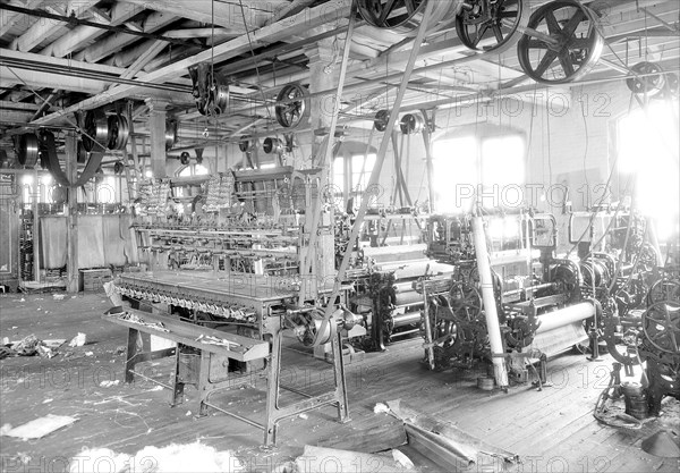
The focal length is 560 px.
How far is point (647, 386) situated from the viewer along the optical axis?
4.17 metres

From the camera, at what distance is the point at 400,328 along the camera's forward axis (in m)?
7.30

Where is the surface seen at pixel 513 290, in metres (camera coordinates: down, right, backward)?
(0.55, 1.76, -5.70)

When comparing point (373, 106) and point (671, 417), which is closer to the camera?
point (671, 417)

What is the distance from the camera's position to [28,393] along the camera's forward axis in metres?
4.90

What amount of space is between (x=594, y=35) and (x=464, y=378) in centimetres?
309

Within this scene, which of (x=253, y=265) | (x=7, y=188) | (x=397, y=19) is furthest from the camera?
(x=7, y=188)

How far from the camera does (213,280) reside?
4.55 metres

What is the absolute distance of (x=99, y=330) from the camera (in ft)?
24.6

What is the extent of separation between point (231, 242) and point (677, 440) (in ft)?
11.2

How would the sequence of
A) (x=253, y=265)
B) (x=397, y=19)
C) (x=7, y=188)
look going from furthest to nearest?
(x=7, y=188) > (x=253, y=265) > (x=397, y=19)

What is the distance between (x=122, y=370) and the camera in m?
5.59

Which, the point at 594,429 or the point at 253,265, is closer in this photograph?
the point at 594,429

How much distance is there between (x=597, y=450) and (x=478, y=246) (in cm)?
192

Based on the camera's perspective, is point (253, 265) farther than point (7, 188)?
No

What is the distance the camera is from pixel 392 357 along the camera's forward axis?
605 cm

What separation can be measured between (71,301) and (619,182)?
32.0ft

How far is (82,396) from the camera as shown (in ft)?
15.7

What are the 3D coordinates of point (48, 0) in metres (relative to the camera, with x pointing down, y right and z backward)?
(-2.24, -2.77, -5.36)

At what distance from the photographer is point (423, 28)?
2646 millimetres

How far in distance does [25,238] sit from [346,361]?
28.9 feet

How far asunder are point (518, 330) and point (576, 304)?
4.06 ft

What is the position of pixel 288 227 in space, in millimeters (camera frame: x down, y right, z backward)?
(-63, -356, -3893)
